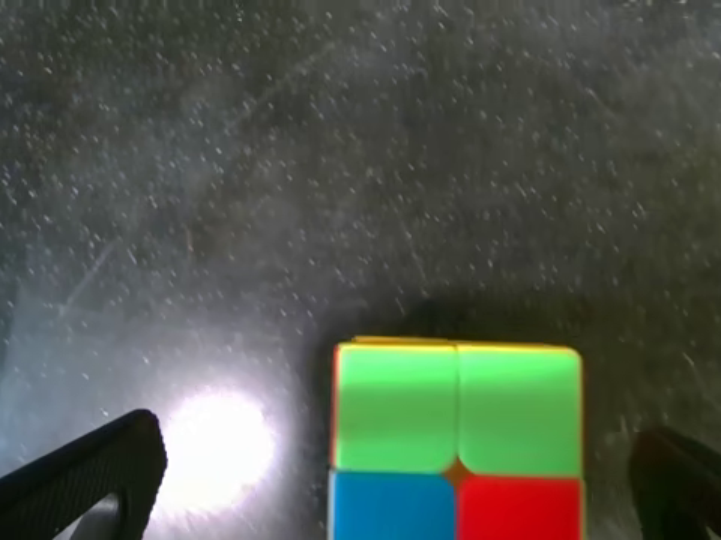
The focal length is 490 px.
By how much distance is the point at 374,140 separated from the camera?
0.160 metres

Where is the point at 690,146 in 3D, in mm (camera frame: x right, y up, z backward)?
(105, 40, -149)

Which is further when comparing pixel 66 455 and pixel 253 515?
pixel 253 515

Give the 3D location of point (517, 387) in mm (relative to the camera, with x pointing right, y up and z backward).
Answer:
(31, -23, -94)

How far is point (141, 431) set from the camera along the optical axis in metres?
0.091

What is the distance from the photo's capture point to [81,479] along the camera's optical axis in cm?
7.6

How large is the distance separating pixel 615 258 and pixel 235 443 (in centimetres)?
12.9

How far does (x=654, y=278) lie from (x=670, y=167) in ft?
0.119

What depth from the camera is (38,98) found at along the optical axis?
0.569 feet

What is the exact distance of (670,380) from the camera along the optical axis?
14.0cm

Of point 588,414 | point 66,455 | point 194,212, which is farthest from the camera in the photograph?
point 194,212

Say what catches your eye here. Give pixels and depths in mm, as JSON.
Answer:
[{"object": "small multicoloured cube", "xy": [455, 437], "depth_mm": 95}]

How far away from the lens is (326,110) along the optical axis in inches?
6.41

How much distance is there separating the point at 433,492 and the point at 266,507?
2.89 inches

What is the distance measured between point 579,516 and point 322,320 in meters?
0.088

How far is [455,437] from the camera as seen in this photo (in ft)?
0.310

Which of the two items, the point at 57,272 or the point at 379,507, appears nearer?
the point at 379,507

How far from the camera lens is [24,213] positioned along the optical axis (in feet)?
0.552
